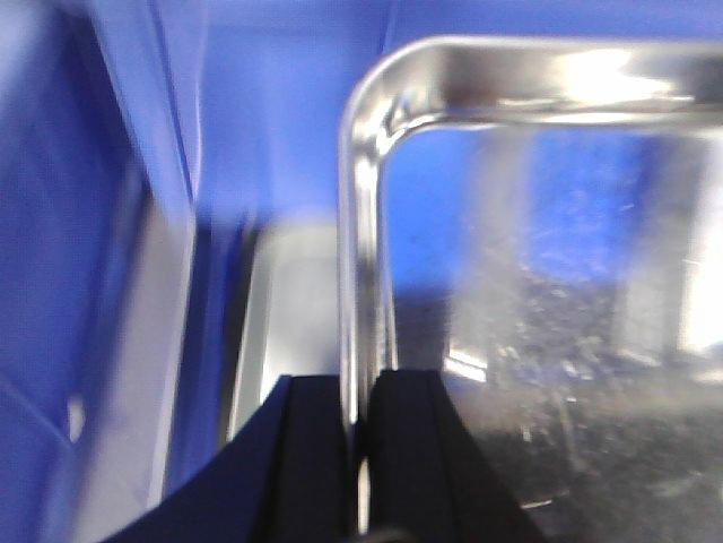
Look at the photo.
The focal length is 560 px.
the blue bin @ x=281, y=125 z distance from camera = 11 inches
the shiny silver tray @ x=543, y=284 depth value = 7 inches
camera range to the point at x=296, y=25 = 9 inches
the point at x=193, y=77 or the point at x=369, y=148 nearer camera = The point at x=369, y=148
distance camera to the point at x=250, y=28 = 9 inches
